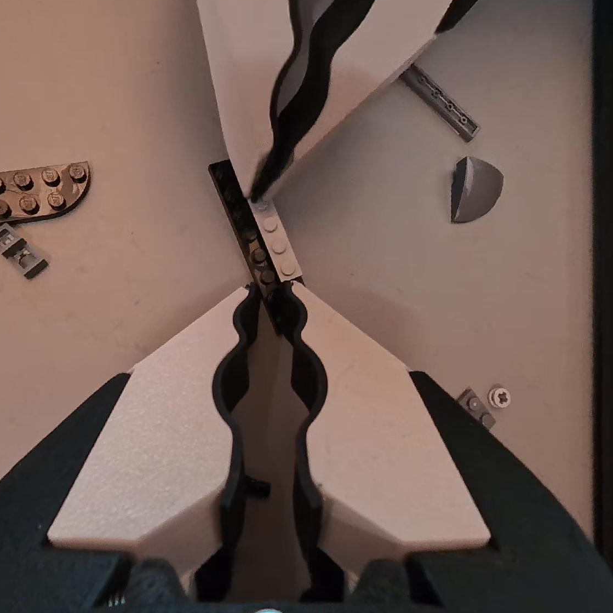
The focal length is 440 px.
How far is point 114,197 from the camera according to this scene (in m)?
0.146

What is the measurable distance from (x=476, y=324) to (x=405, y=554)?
0.136 metres

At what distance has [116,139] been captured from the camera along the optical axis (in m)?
0.150

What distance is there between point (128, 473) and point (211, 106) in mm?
138

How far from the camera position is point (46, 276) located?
13.4 cm

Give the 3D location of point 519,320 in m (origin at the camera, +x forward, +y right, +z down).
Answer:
(0.190, 0.087, 0.007)

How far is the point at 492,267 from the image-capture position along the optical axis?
0.625ft

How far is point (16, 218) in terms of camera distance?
13.2 cm

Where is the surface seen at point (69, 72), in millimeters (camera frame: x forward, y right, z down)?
(149, -81, -79)

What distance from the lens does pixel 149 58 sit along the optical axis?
0.159 metres

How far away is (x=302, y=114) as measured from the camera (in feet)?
0.409

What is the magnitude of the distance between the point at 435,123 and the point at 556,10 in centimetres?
9.8

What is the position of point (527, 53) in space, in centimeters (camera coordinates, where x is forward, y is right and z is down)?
(21.9, 10.0, -11.5)

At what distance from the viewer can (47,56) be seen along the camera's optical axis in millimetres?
148

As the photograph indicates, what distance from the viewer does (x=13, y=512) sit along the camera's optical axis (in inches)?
2.43

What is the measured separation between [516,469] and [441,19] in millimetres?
100
